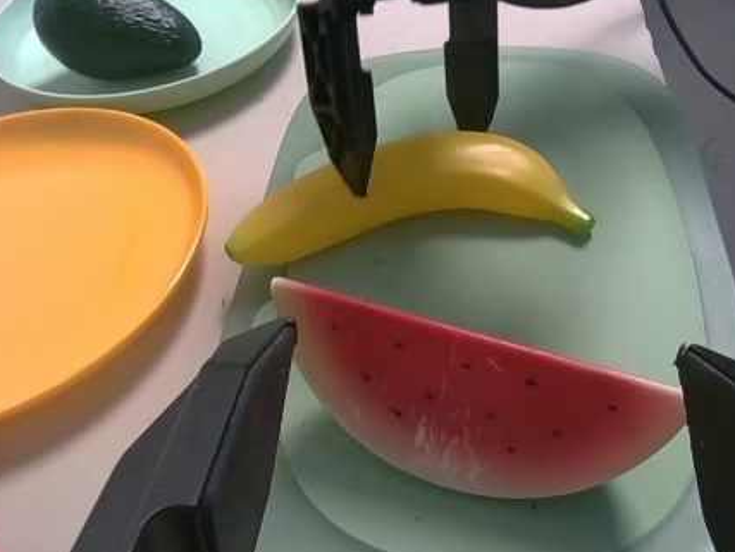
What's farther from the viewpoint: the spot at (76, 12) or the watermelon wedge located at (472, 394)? The spot at (76, 12).
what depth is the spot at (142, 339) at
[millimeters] About 281 mm.
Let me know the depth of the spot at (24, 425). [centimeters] About 26.2 cm.
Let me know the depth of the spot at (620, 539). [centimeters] About 19.5 cm.
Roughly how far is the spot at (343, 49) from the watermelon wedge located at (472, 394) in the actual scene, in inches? About 5.7 in.
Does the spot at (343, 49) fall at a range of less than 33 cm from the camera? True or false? True.
